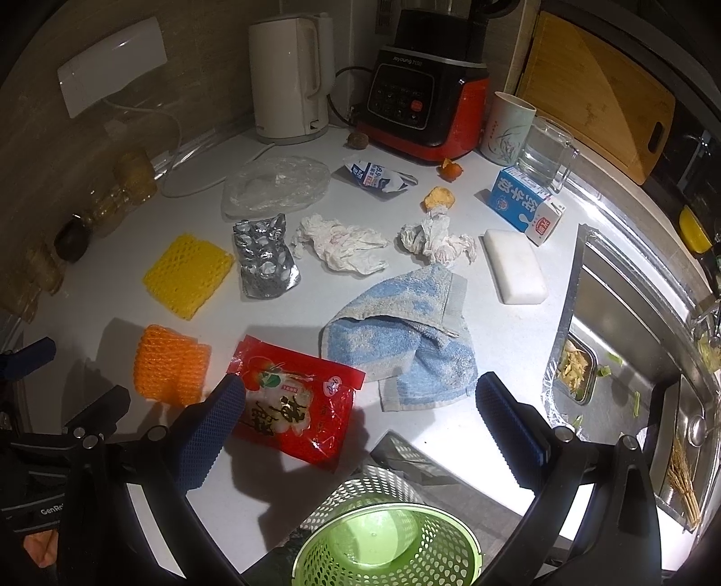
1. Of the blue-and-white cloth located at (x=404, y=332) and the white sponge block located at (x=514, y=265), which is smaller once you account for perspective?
the white sponge block
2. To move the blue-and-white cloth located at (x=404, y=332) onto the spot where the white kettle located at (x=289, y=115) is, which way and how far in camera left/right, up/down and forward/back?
16.2 centimeters to the left; 35.0 centimeters up; 16.3 centimeters forward
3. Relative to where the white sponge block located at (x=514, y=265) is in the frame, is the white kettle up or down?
up
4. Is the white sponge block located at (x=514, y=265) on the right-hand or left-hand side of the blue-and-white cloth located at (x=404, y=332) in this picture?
right
